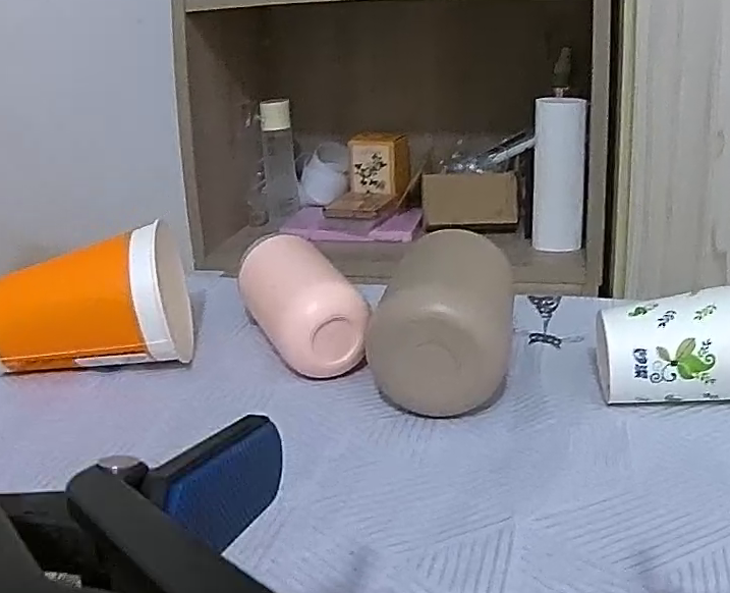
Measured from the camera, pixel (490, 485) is 349 mm away.
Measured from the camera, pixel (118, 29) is 1225 mm away.
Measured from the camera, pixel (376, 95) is 1079 mm away.
